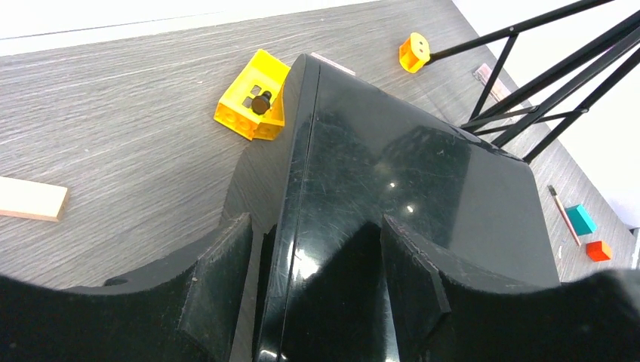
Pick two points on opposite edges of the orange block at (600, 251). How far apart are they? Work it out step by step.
Real size: about 4.2 cm
Opposite edges: (586, 251), (611, 251)
Size in the image = 611 - 586 = 25 px
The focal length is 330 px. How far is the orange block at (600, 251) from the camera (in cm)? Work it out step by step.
Distance = focal length * real size / size in the image = 330 * 4.2 / 25 = 55.4 cm
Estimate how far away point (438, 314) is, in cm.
7.5
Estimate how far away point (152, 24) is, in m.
0.365
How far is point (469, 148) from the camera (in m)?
0.209
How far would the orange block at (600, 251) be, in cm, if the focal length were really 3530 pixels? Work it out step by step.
Distance = focal length * real size / size in the image = 3530 * 4.2 / 25 = 593.0 cm
